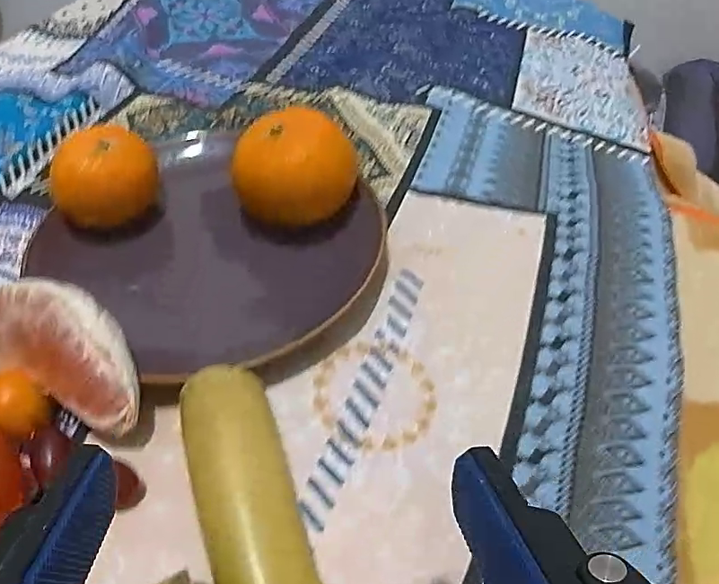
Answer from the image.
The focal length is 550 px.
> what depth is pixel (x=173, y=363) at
231 millimetres from the camera.
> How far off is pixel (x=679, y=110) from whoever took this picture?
It's roughly 1168 millimetres from the lens.
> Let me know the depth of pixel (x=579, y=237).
It's roughly 310 millimetres from the lens.
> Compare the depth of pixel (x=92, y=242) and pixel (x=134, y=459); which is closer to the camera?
pixel (x=134, y=459)
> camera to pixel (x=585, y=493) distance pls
Depth: 206 millimetres.
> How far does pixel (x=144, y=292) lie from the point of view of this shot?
267 millimetres.
